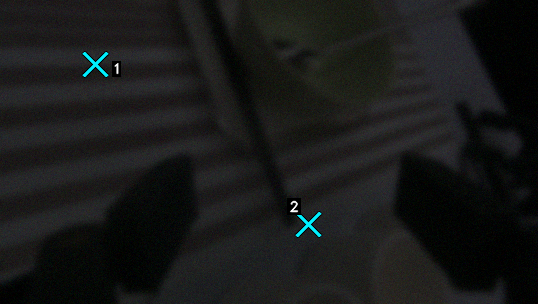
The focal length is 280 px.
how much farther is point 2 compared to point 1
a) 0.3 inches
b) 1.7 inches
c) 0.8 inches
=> b
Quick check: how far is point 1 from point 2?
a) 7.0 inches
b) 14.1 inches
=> a
